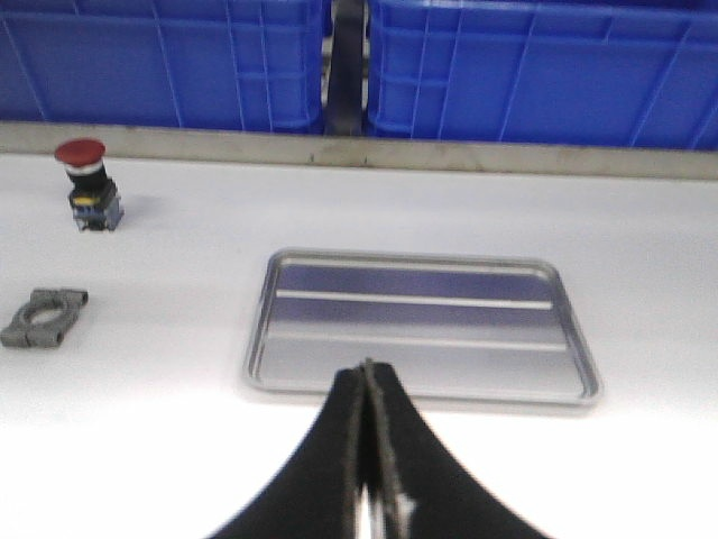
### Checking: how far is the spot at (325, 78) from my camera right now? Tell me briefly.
The spot at (325, 78) sits 26.2 in from the camera.

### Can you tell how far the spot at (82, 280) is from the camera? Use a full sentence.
Along the camera's viewing axis, the spot at (82, 280) is 17.2 in out.

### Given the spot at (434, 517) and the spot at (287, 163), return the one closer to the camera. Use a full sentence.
Depth-wise, of the spot at (434, 517) and the spot at (287, 163), the nearer is the spot at (434, 517).

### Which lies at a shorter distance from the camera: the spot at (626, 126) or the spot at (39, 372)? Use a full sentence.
Looking at the spot at (626, 126) and the spot at (39, 372), what sits nearer the lens is the spot at (39, 372).

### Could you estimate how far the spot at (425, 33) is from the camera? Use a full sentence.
From the look of it, the spot at (425, 33) is 19.4 in from the camera.

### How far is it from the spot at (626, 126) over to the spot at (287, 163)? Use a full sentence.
Between the spot at (626, 126) and the spot at (287, 163), the distance is 13.8 in.

